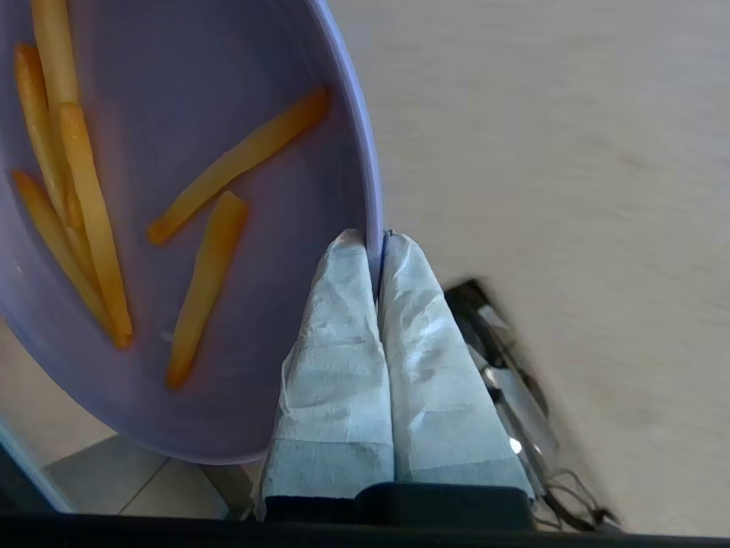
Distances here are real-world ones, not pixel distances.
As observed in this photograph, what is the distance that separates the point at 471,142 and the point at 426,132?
2.0 centimetres

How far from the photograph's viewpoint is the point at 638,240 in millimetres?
223

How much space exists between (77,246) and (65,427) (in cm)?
24.8

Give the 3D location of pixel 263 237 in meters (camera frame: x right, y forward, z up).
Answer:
(-0.036, 0.172, 0.013)

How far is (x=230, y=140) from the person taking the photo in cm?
17.1

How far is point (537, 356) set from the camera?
0.250m

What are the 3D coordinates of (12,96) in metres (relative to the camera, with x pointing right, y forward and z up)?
(-0.146, 0.189, 0.074)

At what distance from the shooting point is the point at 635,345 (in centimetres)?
24.0

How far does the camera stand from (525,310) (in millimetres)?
243

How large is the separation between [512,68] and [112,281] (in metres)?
0.188

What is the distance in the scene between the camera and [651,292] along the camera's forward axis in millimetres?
230

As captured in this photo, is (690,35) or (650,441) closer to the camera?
(690,35)

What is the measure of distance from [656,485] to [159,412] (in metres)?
0.251

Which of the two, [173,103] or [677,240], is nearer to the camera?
[173,103]

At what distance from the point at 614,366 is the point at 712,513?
0.099 m

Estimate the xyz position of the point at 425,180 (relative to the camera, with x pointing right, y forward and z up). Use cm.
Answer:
(2.7, 22.7, 4.3)

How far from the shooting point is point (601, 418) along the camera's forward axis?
0.842ft

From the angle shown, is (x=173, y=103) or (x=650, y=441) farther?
(x=650, y=441)

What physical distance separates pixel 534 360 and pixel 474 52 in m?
0.147

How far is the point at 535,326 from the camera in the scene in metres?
0.245

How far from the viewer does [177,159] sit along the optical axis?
0.183 meters
